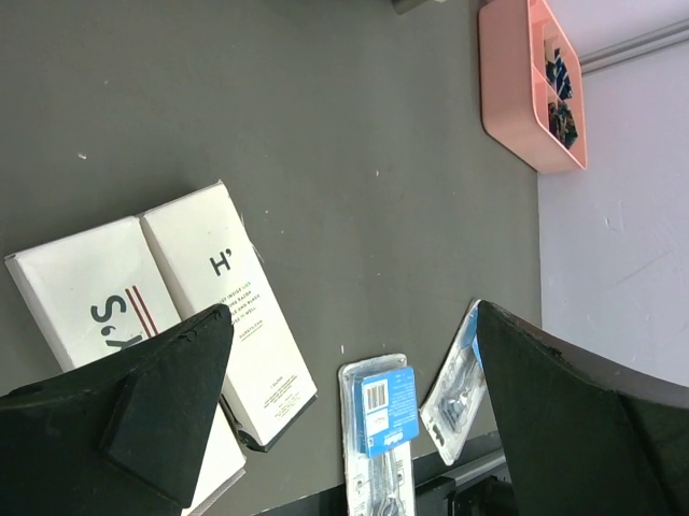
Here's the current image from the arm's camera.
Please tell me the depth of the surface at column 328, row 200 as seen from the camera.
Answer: 38.6 centimeters.
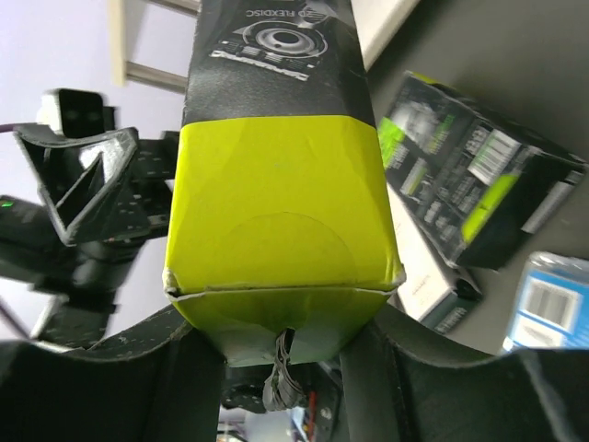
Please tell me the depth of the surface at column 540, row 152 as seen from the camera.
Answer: 21.9 centimeters.
